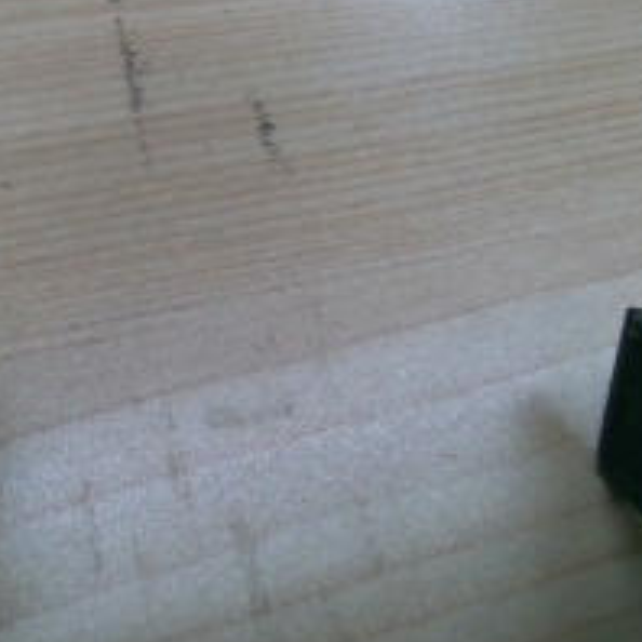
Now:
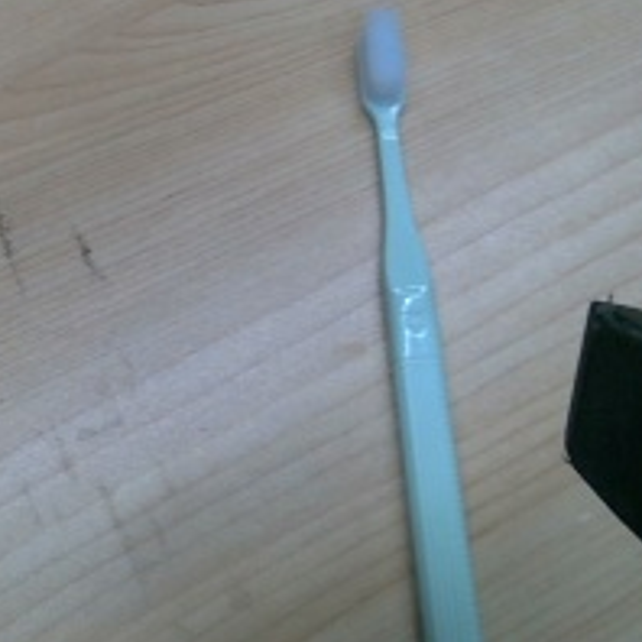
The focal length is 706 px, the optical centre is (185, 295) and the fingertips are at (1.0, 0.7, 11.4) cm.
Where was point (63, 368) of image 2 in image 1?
[199, 295]
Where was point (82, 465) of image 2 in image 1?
[205, 474]
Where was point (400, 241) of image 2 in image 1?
out of view
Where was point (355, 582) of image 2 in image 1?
out of view
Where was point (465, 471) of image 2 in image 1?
out of view
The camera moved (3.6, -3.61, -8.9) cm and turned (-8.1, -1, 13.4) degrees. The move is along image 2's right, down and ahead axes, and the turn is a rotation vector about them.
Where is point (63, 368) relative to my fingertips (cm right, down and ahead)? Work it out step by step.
Same point in image 1: (199, 295)
Lens distortion: small
Corrected for the turn = (199, 295) rotated by (8.1, 1, -13.4) degrees = (199, 191)
Shift in y = 191 - 368 = -177 px
Pixels from centre = 191 - 295 = -104 px
Depth = (focal length · move down - pixels from centre · move ahead) / shift = (706 · (-3.61) - (-104) · (-8.9)) / (-177) = (-2548.66 - 925.6) / (-177) = -3474.26 / (-177) = 19.6 cm
Right of the camera = (x - centre x) · depth / focal length = (63 - 185) · 19.6 / 706 = -3.4 cm
Down from the camera = (y - centre y) · depth / focal length = (368 - 295) · 19.6 / 706 = 2.0 cm
From the fingertips = (right, down, depth) - fingertips = (-3.4, 2.0, 19.6) - (1.0, 0.7, 11.4) = (-4.4, 1.3, 8.2) cm
Would the fingertips close on that exact spot? no
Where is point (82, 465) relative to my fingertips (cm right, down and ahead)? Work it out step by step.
Same point in image 1: (205, 474)
Lens distortion: small
Corrected for the turn = (205, 474) rotated by (8.1, 1, -13.4) degrees = (245, 361)
Shift in x = 245 - 82 = 163 px
Pixels from centre = 245 - 185 = 60 px
Depth = (focal length · move right - pixels from centre · move ahead) / shift = (706 · 3.6 - 60 · (-8.9)) / 163 = (2541.6 - (-534)) / 163 = 3075.6 / 163 = 18.9 cm
Right of the camera = (x - centre x) · depth / focal length = (82 - 185) · 18.9 / 706 = -2.8 cm
Down from the camera = (y - centre y) · depth / focal length = (465 - 295) · 18.9 / 706 = 4.6 cm
From the fingertips = (right, down, depth) - fingertips = (-2.8, 4.6, 18.9) - (1.0, 0.7, 11.4) = (-3.8, 3.9, 7.5) cm
Would the fingertips close on that exact spot? no
